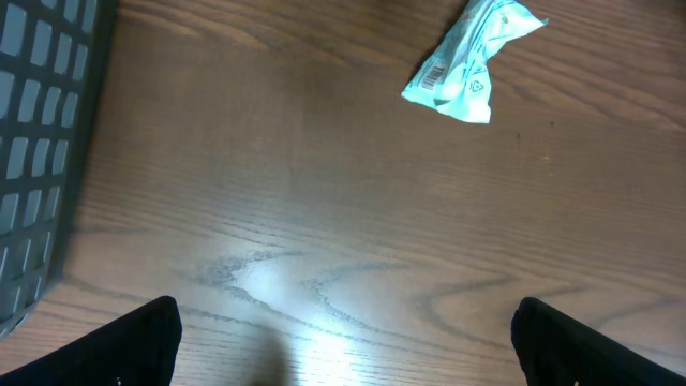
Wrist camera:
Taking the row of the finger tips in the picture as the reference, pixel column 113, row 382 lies below it.
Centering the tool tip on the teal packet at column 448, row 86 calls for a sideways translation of 8.7 cm right.
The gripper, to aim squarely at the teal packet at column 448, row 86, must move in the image up.
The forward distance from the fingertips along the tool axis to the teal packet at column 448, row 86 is 23.3 cm.
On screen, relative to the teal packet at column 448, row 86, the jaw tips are lower.
